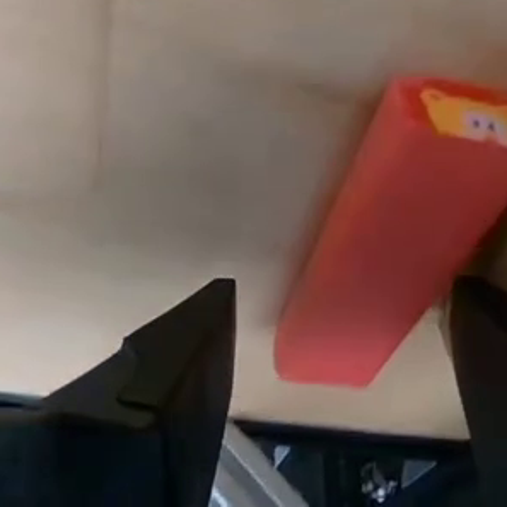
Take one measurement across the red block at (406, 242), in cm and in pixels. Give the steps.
True span ≈ 2.6 cm
Edges: (340, 194), (453, 277)
Span in pixels = √((453 − 340)² + (277 − 194)²) = 140 px
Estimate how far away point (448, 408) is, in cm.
17.0
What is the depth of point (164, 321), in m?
0.08
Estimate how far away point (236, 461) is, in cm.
16.4
